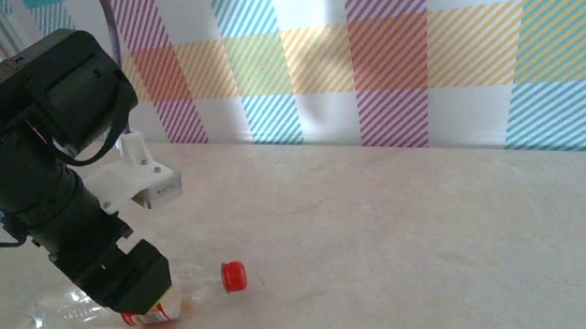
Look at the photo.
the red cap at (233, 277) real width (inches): 1
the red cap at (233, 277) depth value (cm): 40
